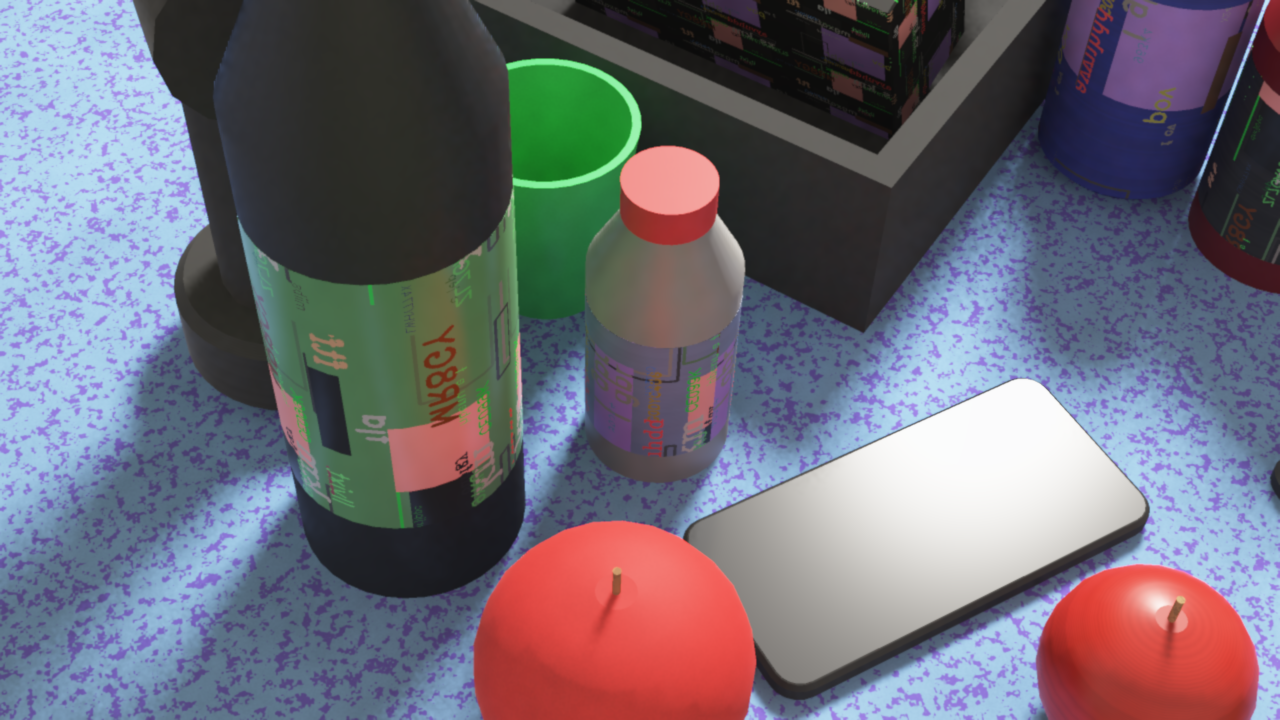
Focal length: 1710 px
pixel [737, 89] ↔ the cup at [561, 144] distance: 116 millimeters
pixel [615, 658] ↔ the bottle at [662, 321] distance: 115 millimeters
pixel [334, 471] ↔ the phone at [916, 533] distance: 195 millimeters
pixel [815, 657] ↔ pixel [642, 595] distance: 91 millimeters
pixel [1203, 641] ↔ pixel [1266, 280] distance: 216 millimeters
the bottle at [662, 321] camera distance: 529 millimeters
